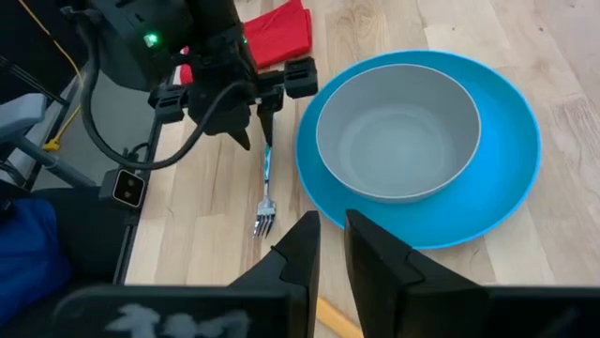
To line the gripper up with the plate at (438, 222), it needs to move 12.5 centimetres to the right.
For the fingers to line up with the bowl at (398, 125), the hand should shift 10.6 centimetres to the right.
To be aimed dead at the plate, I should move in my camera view down.
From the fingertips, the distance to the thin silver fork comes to 26.4 centimetres.
